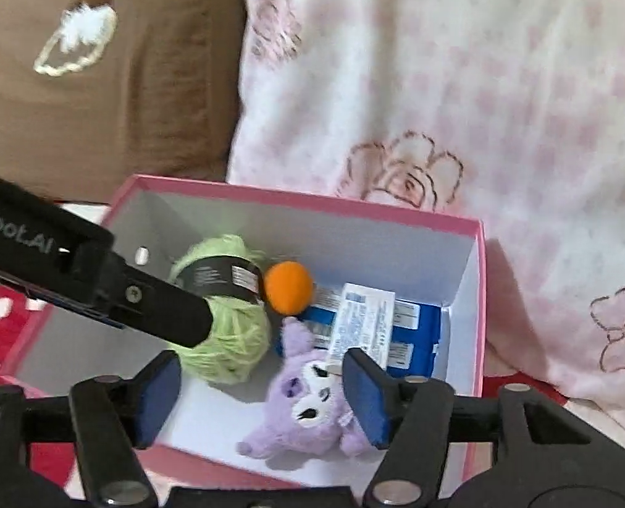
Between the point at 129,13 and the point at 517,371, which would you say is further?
the point at 129,13

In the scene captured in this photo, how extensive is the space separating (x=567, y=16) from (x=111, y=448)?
13.01 inches

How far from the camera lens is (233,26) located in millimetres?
410

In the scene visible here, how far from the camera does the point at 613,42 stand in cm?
23.2

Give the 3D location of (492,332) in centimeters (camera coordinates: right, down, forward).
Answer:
(14.8, 6.3, 35.1)

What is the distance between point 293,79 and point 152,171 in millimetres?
178

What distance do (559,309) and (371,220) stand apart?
6.21 inches

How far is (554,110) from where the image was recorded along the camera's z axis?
27.5 cm

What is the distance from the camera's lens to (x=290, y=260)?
0.389 metres

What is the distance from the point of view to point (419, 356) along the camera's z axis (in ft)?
1.113

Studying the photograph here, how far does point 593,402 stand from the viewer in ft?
1.037

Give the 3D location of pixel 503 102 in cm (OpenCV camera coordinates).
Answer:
(13.7, -10.5, 29.4)

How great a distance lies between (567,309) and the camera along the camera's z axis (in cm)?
29.9

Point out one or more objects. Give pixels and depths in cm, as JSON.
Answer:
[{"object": "brown pillow", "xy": [113, 75], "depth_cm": 41.7}, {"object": "pink checked pillow", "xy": [508, 75], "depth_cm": 28.3}, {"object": "pink box", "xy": [480, 298], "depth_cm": 28.0}, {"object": "green yarn ball", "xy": [231, 323], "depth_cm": 31.1}, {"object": "purple plush toy", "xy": [304, 413], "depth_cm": 29.9}, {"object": "orange ball", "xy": [289, 285], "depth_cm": 35.0}]

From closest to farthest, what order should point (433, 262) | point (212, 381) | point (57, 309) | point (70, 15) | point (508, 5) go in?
point (508, 5) < point (57, 309) < point (212, 381) < point (433, 262) < point (70, 15)

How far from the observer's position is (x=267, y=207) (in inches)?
13.93

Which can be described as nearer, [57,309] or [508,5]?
[508,5]

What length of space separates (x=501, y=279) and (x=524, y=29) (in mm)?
182
